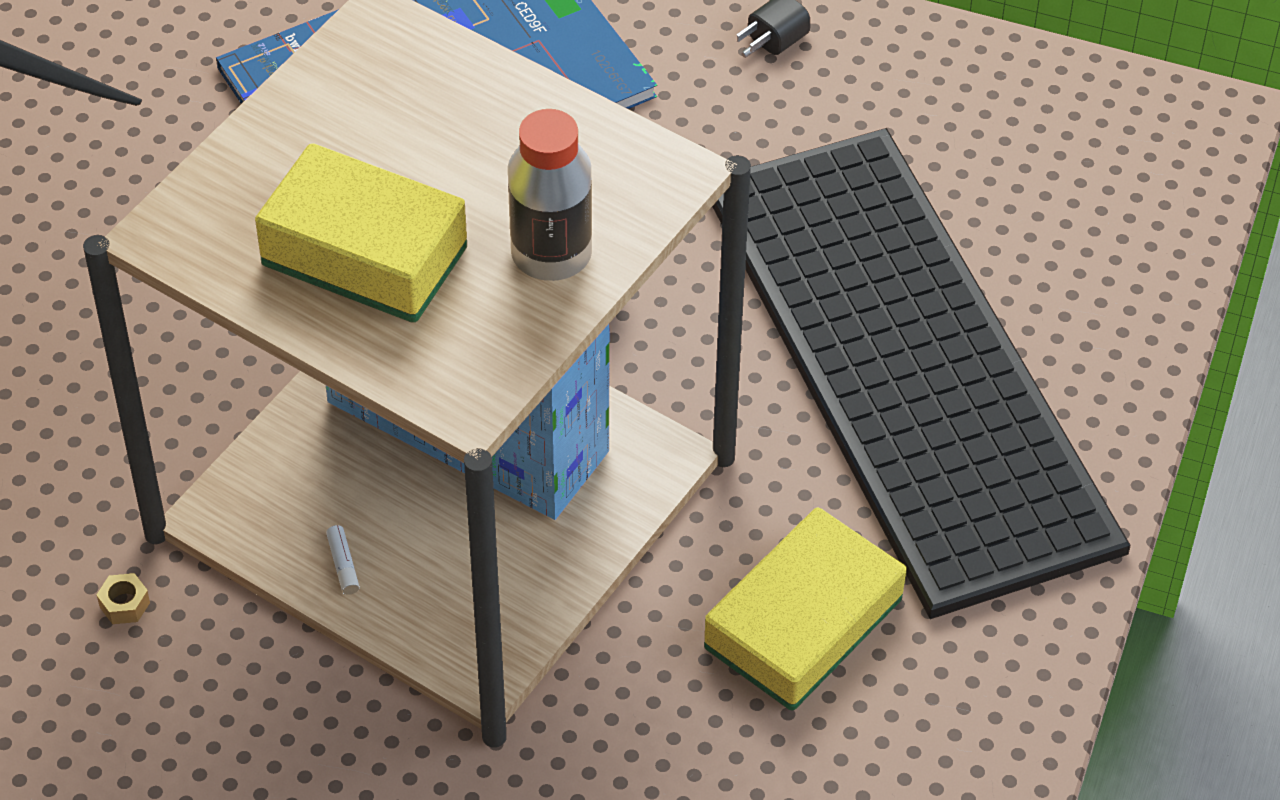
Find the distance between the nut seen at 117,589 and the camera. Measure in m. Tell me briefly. About 1.80 m from the camera.
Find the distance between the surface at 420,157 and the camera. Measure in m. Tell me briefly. About 1.66 m from the camera.
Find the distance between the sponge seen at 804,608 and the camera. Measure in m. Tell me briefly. About 1.76 m from the camera.
